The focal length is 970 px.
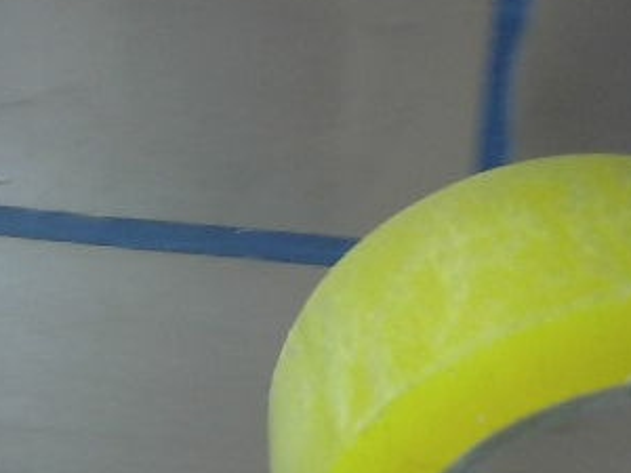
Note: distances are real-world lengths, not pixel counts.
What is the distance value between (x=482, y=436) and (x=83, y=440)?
8.68 inches

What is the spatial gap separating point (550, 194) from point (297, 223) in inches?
5.96

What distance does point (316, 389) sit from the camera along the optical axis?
0.154 m

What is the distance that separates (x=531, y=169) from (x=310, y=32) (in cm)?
13.0

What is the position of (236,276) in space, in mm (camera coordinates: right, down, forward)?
(-25, 13, 307)

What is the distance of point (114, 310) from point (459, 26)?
13.9 centimetres

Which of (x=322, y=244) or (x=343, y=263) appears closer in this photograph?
(x=343, y=263)

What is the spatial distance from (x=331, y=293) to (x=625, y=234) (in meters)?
0.050

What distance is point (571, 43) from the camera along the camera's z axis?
0.280 m

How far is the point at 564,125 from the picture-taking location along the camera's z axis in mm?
288

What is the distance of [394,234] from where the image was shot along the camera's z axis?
166mm

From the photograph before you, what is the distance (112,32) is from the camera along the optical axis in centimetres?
28.3

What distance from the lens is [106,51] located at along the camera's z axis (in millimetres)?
285

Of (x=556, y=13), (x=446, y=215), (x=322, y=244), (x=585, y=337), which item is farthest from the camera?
(x=322, y=244)

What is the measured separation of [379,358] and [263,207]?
0.524 feet

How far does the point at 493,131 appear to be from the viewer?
289mm

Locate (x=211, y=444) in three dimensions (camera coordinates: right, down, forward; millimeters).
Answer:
(-35, 70, 326)

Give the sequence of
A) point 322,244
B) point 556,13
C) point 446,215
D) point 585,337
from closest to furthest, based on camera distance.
point 585,337, point 446,215, point 556,13, point 322,244

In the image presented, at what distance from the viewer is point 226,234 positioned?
30.2 centimetres

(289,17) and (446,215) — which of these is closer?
(446,215)

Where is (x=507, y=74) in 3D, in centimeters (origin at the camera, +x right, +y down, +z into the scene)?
(5.5, -4.7, 28.4)

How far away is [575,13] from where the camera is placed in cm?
27.7
